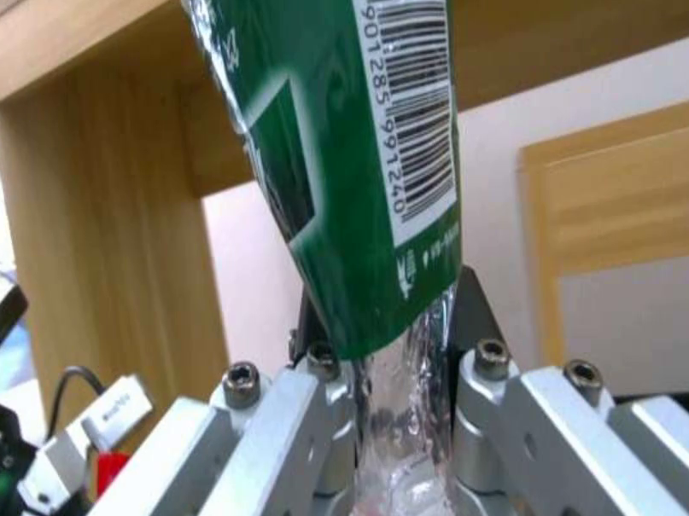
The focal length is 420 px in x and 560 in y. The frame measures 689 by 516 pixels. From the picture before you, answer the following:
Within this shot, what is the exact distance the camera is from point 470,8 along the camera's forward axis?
2.008ft

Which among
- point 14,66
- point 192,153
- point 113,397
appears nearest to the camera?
point 113,397

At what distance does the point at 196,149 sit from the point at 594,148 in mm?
789

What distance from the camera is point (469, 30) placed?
2.034 feet

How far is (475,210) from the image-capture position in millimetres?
1013

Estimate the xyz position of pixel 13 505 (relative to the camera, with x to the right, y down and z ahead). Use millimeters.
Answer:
(-198, 111, 245)

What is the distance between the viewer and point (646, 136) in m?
0.34

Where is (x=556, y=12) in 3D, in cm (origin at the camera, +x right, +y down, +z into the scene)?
(29.9, -26.0, 57.9)

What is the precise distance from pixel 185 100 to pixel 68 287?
0.40 m

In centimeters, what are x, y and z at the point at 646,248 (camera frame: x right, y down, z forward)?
(25.8, -0.6, 34.8)

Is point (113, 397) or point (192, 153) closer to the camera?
point (113, 397)

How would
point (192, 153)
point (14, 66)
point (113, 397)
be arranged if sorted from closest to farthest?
point (113, 397) < point (14, 66) < point (192, 153)

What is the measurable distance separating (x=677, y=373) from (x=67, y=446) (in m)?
1.09

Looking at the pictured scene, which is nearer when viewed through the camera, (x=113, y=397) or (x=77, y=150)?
(x=113, y=397)

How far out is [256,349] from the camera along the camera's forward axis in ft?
4.28

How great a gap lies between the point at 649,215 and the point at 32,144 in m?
0.80

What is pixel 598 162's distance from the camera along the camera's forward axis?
350 mm

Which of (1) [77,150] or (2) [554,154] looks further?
(1) [77,150]

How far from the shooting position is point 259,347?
1.30 metres

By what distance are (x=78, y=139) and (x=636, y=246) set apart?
0.80 meters

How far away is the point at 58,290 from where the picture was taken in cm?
64.1

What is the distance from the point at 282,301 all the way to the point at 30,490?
3.289 ft

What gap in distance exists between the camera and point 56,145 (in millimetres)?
666
